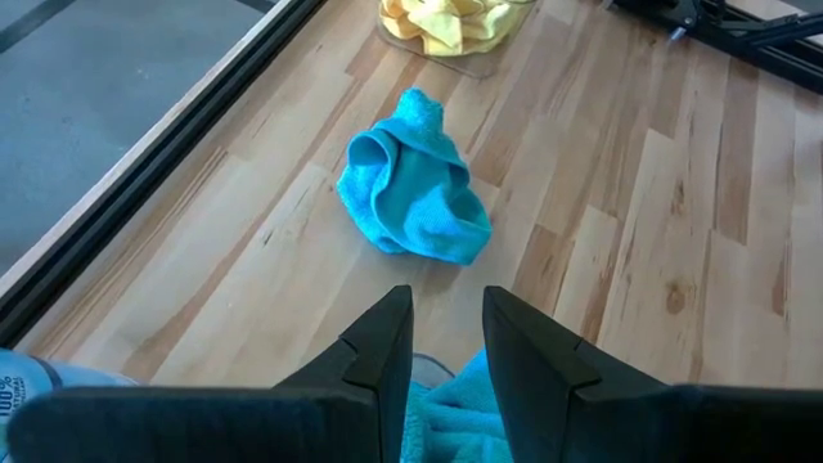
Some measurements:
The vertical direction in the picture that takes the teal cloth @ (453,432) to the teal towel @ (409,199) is up.
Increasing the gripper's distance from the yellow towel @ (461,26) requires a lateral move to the left.
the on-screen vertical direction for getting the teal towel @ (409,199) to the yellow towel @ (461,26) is up
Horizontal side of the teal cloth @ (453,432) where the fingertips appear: left
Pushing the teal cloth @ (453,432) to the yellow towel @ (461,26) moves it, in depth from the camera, farther
